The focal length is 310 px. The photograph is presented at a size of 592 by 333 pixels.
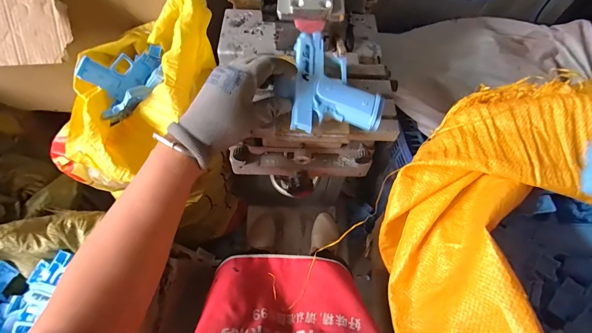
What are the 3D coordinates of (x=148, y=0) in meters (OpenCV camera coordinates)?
(-0.317, -0.357, 0.662)

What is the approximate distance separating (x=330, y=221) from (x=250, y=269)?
482 mm

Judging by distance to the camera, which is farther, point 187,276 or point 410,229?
point 187,276

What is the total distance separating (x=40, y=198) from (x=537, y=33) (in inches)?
56.73

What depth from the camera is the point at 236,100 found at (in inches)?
12.19

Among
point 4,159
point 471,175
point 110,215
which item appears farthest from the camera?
point 4,159

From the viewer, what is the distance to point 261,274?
2.027ft

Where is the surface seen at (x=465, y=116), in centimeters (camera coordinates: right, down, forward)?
(20.0, -5.9, 36.3)

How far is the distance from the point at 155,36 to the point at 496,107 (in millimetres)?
651

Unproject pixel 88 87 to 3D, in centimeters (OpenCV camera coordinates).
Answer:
(-41.6, -15.9, 61.8)

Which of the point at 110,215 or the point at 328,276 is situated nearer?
the point at 110,215

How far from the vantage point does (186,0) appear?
57.9 centimetres

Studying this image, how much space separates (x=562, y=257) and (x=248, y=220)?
88.5cm

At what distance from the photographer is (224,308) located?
551mm

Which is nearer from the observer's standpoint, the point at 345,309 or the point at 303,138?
the point at 303,138

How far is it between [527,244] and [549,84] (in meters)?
0.186

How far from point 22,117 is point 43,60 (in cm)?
57.0

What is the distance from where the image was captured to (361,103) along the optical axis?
0.355 meters

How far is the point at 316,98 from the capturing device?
14.04 inches

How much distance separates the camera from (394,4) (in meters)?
1.153

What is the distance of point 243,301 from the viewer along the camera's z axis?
570 mm

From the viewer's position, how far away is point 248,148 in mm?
408

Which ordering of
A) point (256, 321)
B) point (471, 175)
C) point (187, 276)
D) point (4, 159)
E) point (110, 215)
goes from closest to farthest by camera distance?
1. point (110, 215)
2. point (471, 175)
3. point (256, 321)
4. point (187, 276)
5. point (4, 159)
